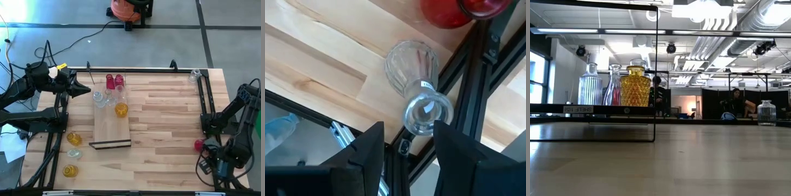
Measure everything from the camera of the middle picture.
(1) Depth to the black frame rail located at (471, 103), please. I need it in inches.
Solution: 6.5 inches
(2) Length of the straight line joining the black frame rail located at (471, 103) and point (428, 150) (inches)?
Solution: 6.0 inches
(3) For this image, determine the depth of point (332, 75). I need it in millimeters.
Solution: 256 millimeters
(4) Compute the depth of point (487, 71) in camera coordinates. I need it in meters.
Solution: 0.181 meters
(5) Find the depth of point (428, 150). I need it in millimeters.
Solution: 294 millimeters
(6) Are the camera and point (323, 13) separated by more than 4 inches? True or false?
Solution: True
